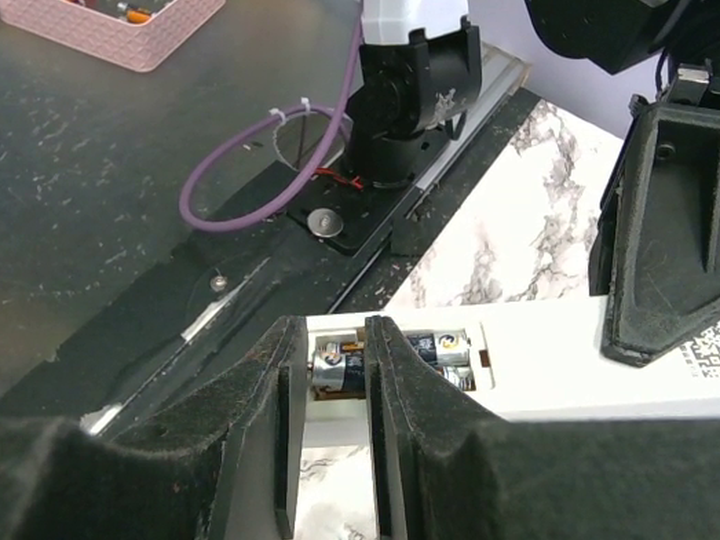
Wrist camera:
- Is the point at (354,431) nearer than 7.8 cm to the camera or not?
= No
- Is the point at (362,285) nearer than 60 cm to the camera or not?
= Yes
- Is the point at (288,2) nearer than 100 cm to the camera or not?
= Yes
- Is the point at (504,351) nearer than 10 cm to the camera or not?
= No
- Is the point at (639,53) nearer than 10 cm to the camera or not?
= No
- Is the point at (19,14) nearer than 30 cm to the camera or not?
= No
